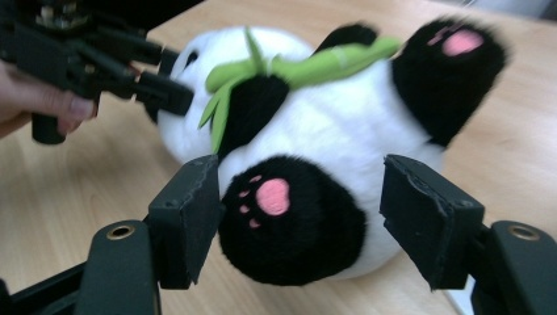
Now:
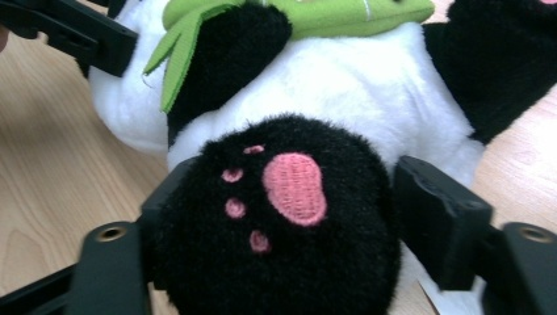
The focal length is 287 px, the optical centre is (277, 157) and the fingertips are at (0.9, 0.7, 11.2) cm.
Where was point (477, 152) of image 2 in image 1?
[438, 153]
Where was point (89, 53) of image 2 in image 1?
[163, 103]
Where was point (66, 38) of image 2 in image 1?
[150, 96]
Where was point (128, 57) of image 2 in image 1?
[188, 105]
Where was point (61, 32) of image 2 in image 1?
[146, 93]
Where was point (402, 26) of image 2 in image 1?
[375, 63]
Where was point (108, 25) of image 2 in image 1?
[174, 87]
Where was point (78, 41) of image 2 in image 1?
[156, 97]
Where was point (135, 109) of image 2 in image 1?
[194, 140]
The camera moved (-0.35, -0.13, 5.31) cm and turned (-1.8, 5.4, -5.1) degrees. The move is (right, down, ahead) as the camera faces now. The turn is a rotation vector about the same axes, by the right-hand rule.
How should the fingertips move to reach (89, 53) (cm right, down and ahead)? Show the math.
Same point in image 1: (163, 103)
Lens distortion: small
With the camera's turn undone = (163, 103) rotated by (1.8, -5.4, 5.1) degrees = (135, 79)
Parallax in x = 135 − 89 = 46 px
Pixels from centre = 135 − 277 = -142 px
Depth = (focal length × move right − pixels from centre × move ahead) ÷ parallax = (287 × (-0.35) − (-142) × 5.31) ÷ 46 = (-100.45 − (-754.02)) ÷ 46 = 653.57 ÷ 46 = 14.2 cm
Right of the camera = (x − centre x) × depth ÷ focal length = (89 − 277) × 14.2 ÷ 287 = -9.3 cm
Down from the camera = (y − centre y) × depth ÷ focal length = (53 − 157) × 14.2 ÷ 287 = -5.1 cm
From the fingertips = (right, down, depth) − fingertips = (-9.3, -5.1, 14.2) − (0.9, 0.7, 11.2) = (-10.2, -5.8, 3.0) cm
If I closed now, would that point be between the fingertips? no
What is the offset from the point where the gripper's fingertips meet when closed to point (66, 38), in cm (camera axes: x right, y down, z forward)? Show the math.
Same point in image 1: (150, 96)
Lens distortion: small
With the camera's turn undone = (150, 96) rotated by (1.8, -5.4, 5.1) degrees = (122, 70)
Parallax in x = 122 − 66 = 56 px
Pixels from centre = 122 − 277 = -155 px
Depth = (focal length × move right − pixels from centre × move ahead) ÷ parallax = (287 × (-0.35) − (-155) × 5.31) ÷ 56 = (-100.45 − (-823.05)) ÷ 56 = 722.6 ÷ 56 = 12.9 cm
Right of the camera = (x − centre x) × depth ÷ focal length = (66 − 277) × 12.9 ÷ 287 = -9.5 cm
Down from the camera = (y − centre y) × depth ÷ focal length = (38 − 157) × 12.9 ÷ 287 = -5.3 cm
From the fingertips = (right, down, depth) − fingertips = (-9.5, -5.3, 12.9) − (0.9, 0.7, 11.2) = (-10.4, -6.0, 1.7) cm
If I closed now, would that point be between the fingertips? no
